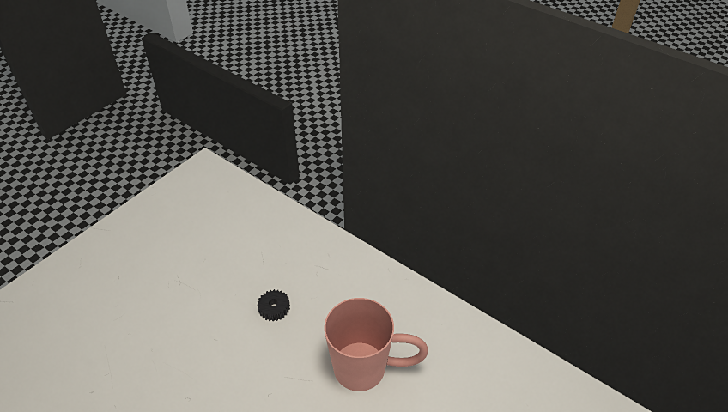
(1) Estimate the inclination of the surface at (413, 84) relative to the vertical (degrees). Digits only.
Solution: 0
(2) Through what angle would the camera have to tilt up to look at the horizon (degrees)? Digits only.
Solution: 46
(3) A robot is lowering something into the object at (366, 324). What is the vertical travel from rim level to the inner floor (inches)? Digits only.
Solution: 3.3
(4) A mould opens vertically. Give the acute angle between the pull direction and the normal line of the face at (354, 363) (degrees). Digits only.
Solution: 85
